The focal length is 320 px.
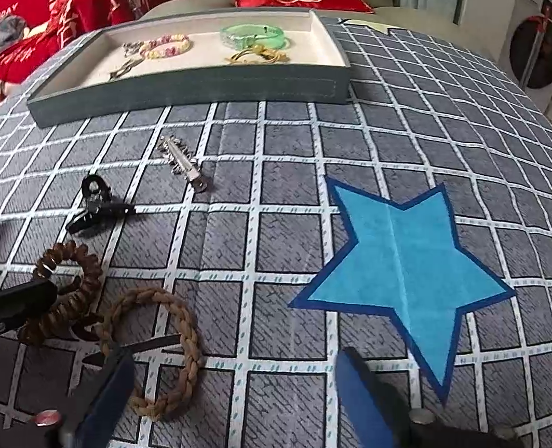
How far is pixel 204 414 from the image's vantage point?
11.0 centimetres

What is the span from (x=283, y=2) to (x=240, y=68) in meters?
0.747

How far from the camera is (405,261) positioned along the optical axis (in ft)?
0.524

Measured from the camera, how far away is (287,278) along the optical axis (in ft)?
0.496

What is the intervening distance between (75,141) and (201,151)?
12.0 cm

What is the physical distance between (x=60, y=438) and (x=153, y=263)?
110 mm

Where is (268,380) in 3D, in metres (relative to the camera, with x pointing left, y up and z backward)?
(0.002, -0.064, -0.121)

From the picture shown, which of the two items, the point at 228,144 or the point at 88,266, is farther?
the point at 228,144

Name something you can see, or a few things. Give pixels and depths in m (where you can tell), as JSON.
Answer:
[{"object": "silver hair clip", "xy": [184, 162], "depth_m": 0.189}, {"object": "table", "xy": [294, 175], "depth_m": 0.195}, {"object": "tan braided ring", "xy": [158, 351]}, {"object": "grey tray", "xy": [189, 89], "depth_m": 0.235}, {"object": "brown spiral hair tie", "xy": [68, 297]}]

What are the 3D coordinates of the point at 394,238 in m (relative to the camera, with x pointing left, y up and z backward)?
(-0.066, -0.007, -0.169)

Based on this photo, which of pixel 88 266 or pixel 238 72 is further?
pixel 238 72

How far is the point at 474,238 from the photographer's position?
0.172 meters

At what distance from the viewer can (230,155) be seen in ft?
0.671

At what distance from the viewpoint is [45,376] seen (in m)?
0.111

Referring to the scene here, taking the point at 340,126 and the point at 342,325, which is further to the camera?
the point at 340,126

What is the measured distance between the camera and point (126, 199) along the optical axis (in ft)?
0.595

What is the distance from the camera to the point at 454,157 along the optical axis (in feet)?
0.720

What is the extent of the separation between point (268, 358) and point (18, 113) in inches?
15.54
